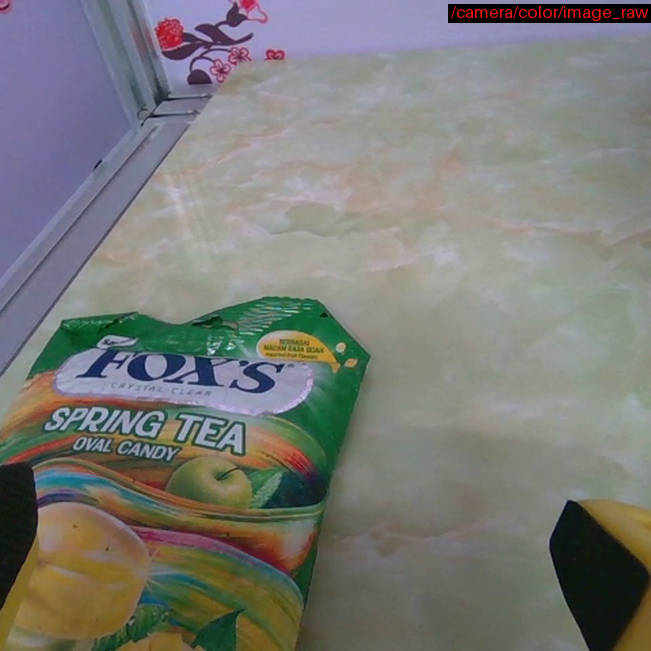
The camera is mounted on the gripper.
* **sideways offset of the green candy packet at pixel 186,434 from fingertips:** Left by 35 millimetres
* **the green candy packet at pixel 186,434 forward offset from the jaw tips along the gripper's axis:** 57 millimetres
